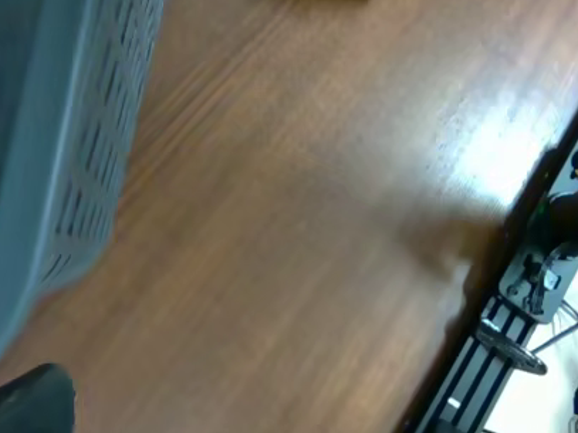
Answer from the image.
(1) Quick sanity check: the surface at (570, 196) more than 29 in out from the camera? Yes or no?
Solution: No.
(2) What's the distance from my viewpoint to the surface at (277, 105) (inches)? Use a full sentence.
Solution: The surface at (277, 105) has a depth from the camera of 17.6 in.
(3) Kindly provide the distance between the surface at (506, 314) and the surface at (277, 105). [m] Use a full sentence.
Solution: The surface at (506, 314) and the surface at (277, 105) are 0.303 m apart.
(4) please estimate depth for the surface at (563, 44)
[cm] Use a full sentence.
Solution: The surface at (563, 44) is at a depth of 50.0 cm.
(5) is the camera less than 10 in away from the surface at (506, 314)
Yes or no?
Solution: No.
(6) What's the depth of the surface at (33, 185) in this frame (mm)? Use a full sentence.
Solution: The estimated depth of the surface at (33, 185) from the camera is 142 mm.
